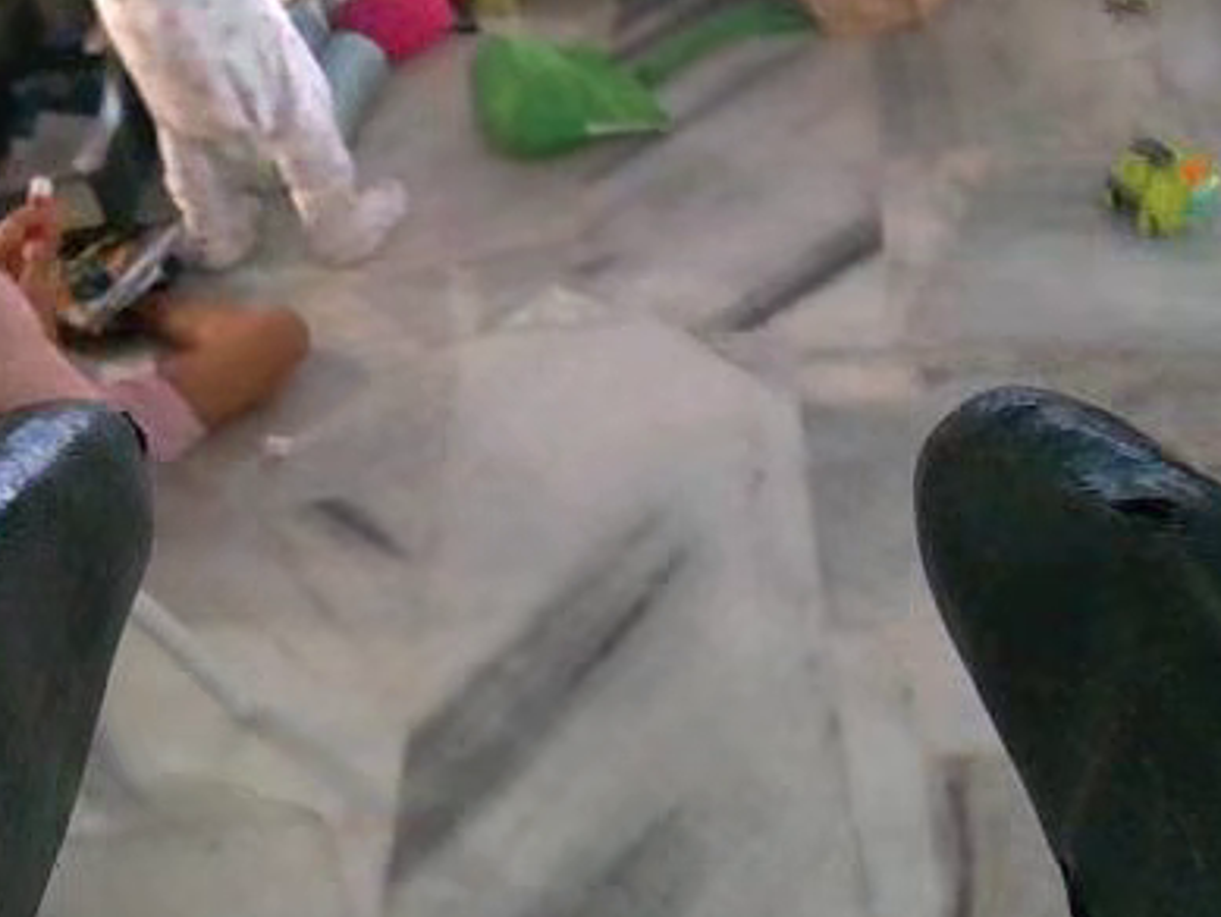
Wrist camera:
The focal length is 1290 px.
Question: Could you tell me the width of the small toy at 1166,183? Use a full sentence.
Answer: The small toy at 1166,183 measures 3.4 in across.

